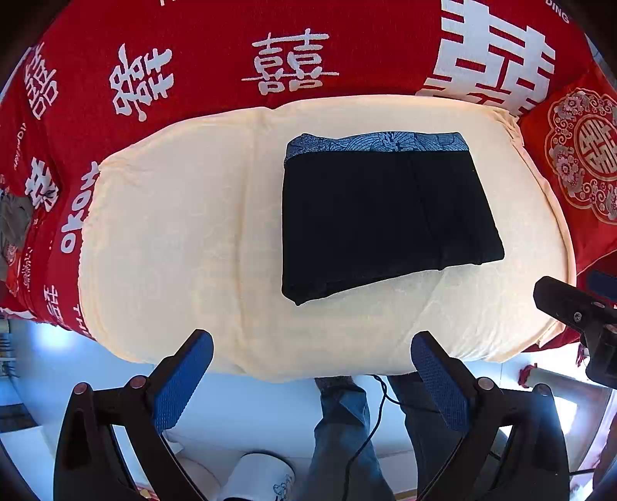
**Looking at this photo, is the spot at (x=149, y=250) or the spot at (x=398, y=432) farther from where the picture was taken?**
spot at (x=398, y=432)

**i need the depth for the spot at (x=440, y=395)
Answer in centimeters. Digits only.**
8

**Give me the depth of the spot at (x=430, y=323). Answer in centimeters. Digits only.**
30

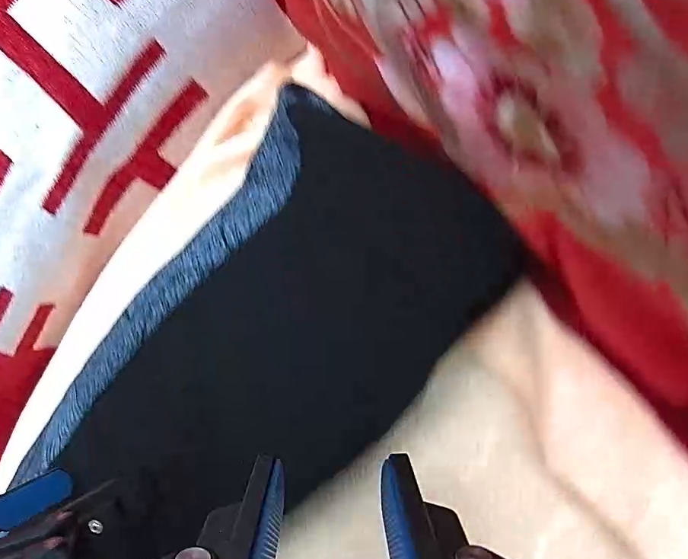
**Looking at this photo, is the spot at (x=36, y=228) or the spot at (x=347, y=27) farther from where the picture was taken?**
spot at (x=36, y=228)

**i need the depth for the spot at (x=44, y=298)
Answer in centimeters. Digits only.**
27

**Give me the depth of the spot at (x=320, y=62). Answer in centimeters. Digits only.**
25

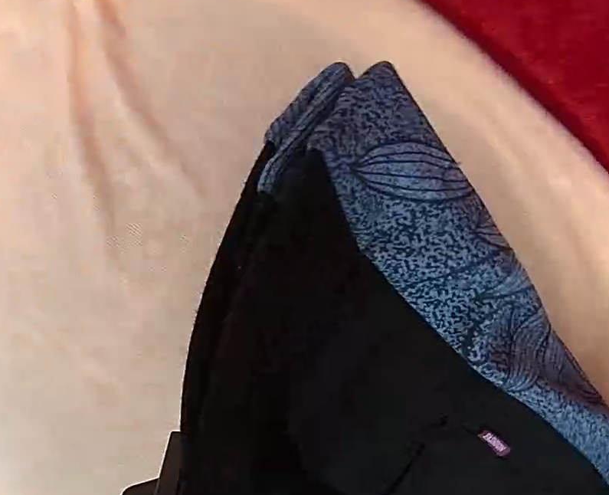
**Looking at this photo, is the spot at (x=509, y=314) or the spot at (x=116, y=164) farther from where the picture was taken?**
spot at (x=116, y=164)

**i need the depth for the spot at (x=207, y=213)
Answer in centimeters. Digits only.**
23

**Give me the depth of the spot at (x=89, y=383). Answer in centimeters. Digits only.**
24

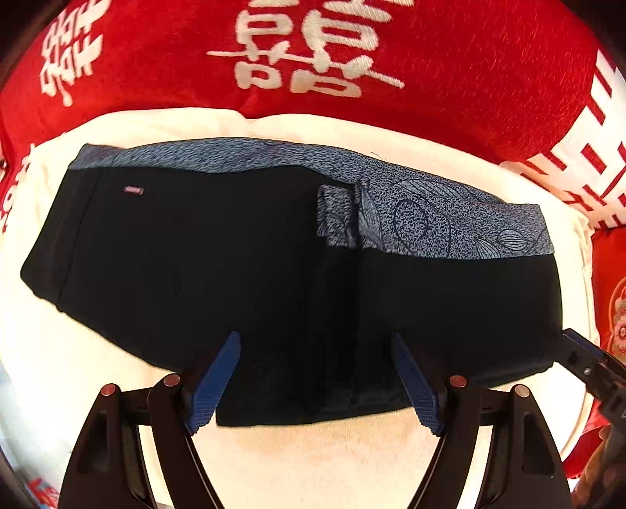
**Looking at this photo, is the spot at (x=287, y=312) or the spot at (x=336, y=174) farther from where the picture was taken?**
spot at (x=336, y=174)

**i need the depth for the spot at (x=309, y=89)
Answer in centimeters. Digits only.**
19

**Give me the depth of the spot at (x=468, y=318). Answer in centimeters. Digits only.**
13

